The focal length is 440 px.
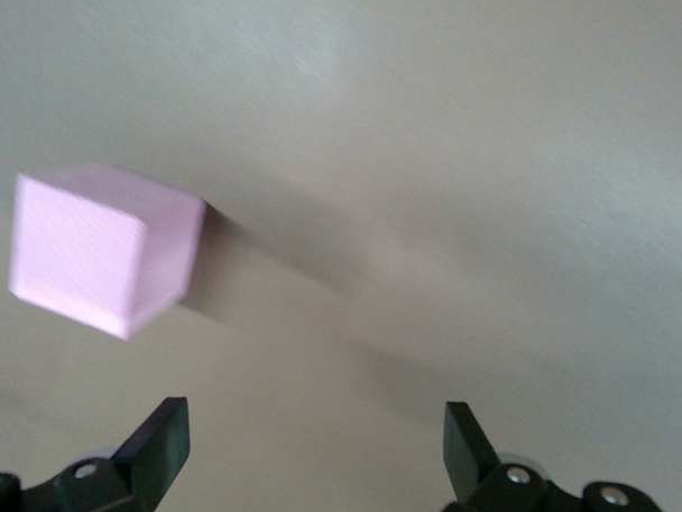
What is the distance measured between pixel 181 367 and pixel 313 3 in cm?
22.3

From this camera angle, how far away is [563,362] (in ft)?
0.795

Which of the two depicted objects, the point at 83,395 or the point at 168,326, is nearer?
the point at 168,326

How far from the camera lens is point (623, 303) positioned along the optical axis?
0.750 ft

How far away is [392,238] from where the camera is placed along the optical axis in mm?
236

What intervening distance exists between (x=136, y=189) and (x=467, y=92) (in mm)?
174

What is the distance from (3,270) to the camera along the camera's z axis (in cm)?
27.5

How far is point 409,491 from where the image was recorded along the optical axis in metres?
0.281

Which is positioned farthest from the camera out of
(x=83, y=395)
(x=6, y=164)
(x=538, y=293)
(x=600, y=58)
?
(x=83, y=395)

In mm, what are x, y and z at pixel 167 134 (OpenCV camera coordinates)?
(-94, -66, 236)

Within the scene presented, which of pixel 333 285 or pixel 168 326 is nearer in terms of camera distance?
pixel 333 285

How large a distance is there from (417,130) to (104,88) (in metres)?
0.169

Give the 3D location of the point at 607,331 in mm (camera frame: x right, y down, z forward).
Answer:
(145, 41, 234)

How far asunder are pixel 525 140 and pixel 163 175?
193mm

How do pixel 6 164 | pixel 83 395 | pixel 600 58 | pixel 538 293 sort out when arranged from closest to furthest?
pixel 600 58, pixel 538 293, pixel 6 164, pixel 83 395

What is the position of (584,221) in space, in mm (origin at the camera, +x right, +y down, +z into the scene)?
(124, -17, 220)

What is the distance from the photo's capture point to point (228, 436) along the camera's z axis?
288mm

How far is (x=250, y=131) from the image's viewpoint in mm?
230

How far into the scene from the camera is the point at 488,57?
204 mm

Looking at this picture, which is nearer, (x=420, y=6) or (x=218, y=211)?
(x=420, y=6)

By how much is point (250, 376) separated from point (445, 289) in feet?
0.434

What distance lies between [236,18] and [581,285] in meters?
0.224

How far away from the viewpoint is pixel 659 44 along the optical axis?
19.3cm
